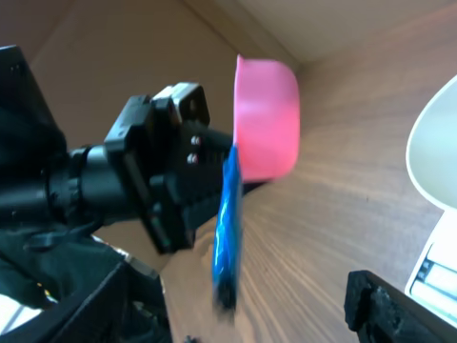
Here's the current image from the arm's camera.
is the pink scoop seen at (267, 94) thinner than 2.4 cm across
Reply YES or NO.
NO.
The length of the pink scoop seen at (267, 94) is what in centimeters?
Maybe 6.8 cm.
